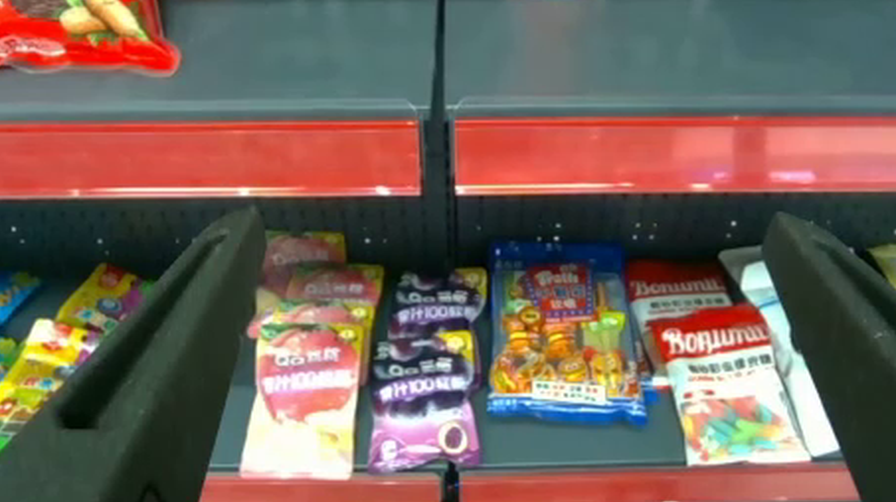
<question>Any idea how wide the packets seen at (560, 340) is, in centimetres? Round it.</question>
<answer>15</answer>
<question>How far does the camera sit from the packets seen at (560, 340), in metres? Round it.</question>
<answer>0.68</answer>
